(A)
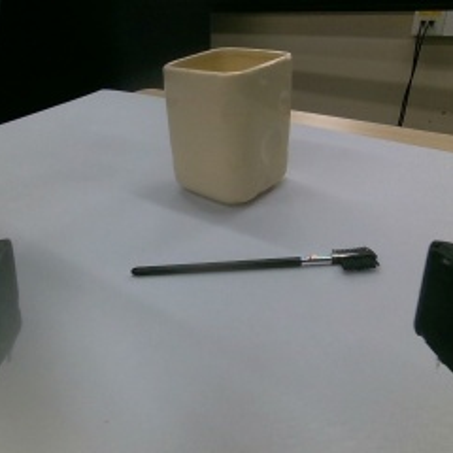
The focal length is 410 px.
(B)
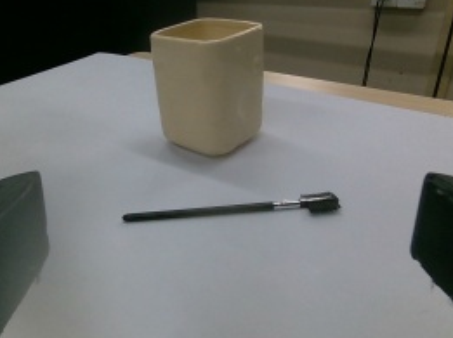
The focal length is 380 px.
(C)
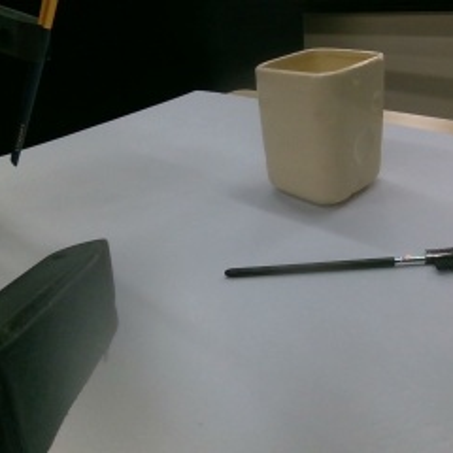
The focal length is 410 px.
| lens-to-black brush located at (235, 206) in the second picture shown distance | 11.1 inches |
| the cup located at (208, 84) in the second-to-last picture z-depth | 12.3 inches |
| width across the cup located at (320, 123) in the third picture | 3.9 inches |
